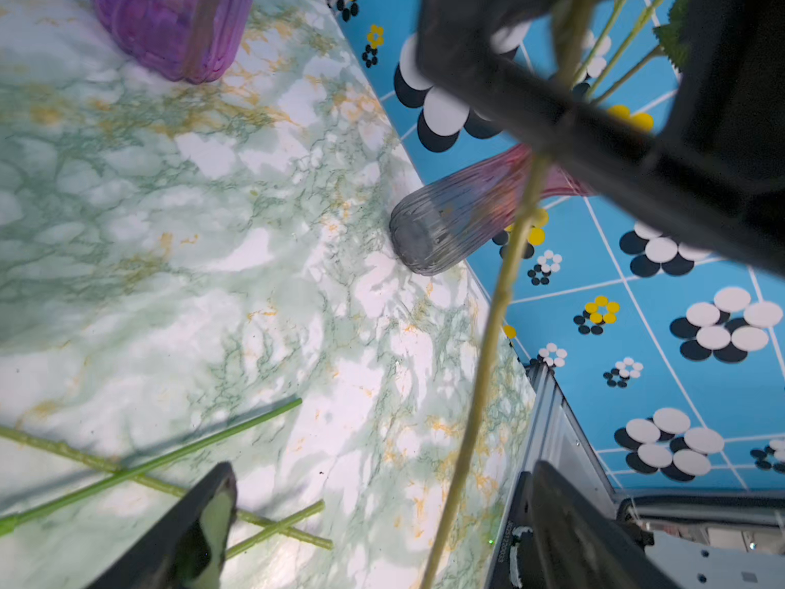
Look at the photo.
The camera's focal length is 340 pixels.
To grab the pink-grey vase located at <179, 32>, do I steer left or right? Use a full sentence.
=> The pink-grey vase located at <179, 32> lies to the gripper's left.
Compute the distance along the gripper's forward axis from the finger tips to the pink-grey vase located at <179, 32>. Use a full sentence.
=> In the pointing direction, the distance still to close between the jaws and the pink-grey vase located at <179, 32> is 264 millimetres.
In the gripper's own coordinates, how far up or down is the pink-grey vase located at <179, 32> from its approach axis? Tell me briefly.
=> Move 132 millimetres up.
